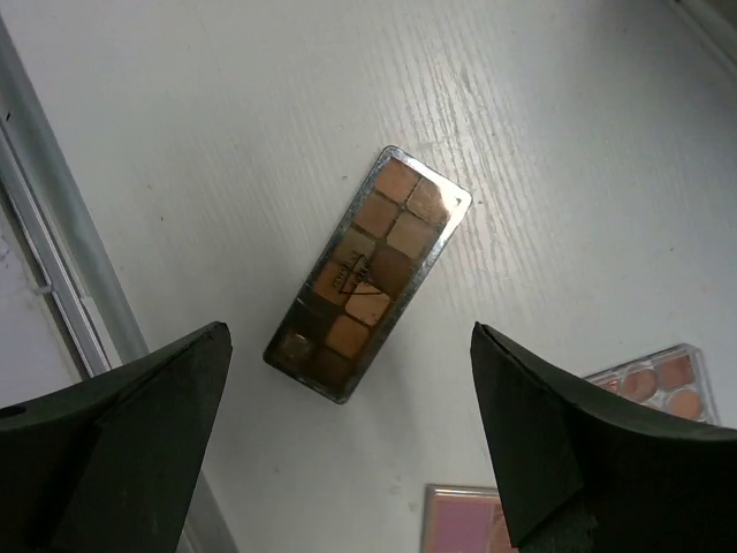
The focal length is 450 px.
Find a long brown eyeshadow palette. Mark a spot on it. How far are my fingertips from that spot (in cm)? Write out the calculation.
Where the fingertips would meet: pixel (349, 333), depth ≈ 14.9 cm
Long brown eyeshadow palette: pixel (405, 212), depth ≈ 23.1 cm
Ahead = object depth - fingertip depth = 23.1 - 14.9 = 8.2 cm
Right of the fingertips ≈ 2.5 cm
Down from the fingertips ≈ -5.3 cm
Distance = sqrt(ahead^2 + right^2 + down^2) = sqrt(8.2^2 + 2.5^2 + (-5.3)^2) = 10.1 cm
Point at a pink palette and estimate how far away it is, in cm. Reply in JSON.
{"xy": [464, 517], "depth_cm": 25.7}
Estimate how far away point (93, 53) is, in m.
0.226
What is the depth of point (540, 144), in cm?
23.1
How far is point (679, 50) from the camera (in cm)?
22.4
